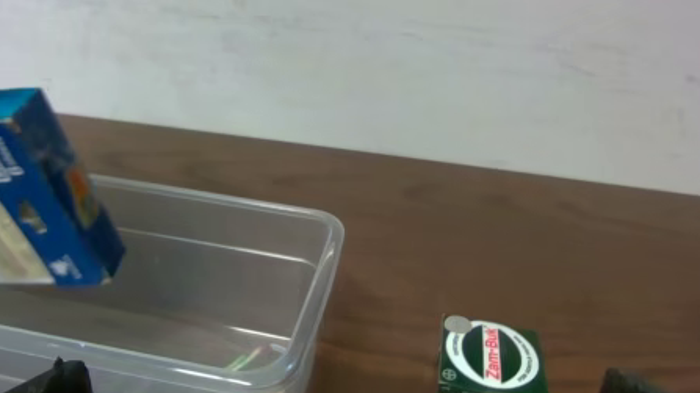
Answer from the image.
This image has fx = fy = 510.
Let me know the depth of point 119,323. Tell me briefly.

I'd say 33.6 centimeters.

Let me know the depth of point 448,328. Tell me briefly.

I'd say 32.2 centimeters.

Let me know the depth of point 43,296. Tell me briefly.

I'd say 35.0 centimeters.

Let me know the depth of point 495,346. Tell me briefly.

I'd say 30.9 centimeters.

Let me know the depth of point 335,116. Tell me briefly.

I'd say 60.3 centimeters.

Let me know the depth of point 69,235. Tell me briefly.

I'd say 23.7 centimeters.

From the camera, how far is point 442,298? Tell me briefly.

Approximately 39.1 centimeters.

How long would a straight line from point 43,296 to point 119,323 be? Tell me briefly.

Somewhere around 6.4 centimeters.

